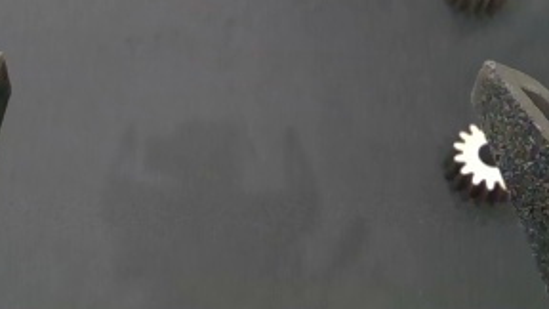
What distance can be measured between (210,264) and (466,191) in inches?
6.23

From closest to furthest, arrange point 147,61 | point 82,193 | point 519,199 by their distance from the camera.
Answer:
point 519,199
point 82,193
point 147,61

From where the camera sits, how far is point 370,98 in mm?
418

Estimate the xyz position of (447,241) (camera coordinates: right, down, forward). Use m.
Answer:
(0.098, 0.049, 0.383)

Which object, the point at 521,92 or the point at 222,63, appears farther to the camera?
the point at 222,63

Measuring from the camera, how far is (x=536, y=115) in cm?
11.3

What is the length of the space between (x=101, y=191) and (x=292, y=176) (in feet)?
0.40

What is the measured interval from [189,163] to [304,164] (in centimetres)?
7.3

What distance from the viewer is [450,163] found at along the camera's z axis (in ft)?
1.26

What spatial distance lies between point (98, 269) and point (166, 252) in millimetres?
42

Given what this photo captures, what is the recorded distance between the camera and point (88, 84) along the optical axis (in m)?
0.41

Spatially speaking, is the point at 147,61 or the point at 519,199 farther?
the point at 147,61

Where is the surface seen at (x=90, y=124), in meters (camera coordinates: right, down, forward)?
(-0.124, -0.020, 0.404)

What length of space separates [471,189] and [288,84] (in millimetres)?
130

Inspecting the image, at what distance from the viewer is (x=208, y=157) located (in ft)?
1.31

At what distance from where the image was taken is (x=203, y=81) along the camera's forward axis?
420 mm

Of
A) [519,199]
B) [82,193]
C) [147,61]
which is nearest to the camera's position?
[519,199]

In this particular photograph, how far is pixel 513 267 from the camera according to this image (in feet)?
1.25

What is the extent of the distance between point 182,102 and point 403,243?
0.539 ft

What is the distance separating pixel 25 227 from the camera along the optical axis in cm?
37.7

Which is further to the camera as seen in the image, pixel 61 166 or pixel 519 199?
pixel 61 166

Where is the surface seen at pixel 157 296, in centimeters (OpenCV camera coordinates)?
(-7.0, 8.3, 36.5)

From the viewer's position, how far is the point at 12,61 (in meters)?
0.42
